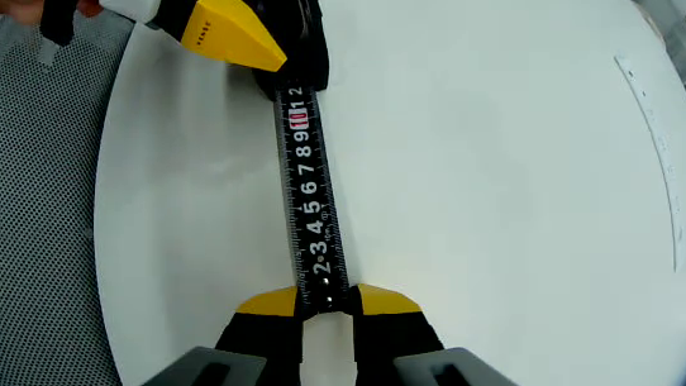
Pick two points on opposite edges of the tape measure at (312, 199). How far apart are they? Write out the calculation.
Real size ≈ 2.3 cm
Endpoints: (285, 202), (333, 197)
Size in the image = √((333 - 285)² + (202 - 197)²) = 48 px
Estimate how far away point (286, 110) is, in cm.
14.0
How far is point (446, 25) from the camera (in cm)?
17.8
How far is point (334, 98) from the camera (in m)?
0.160
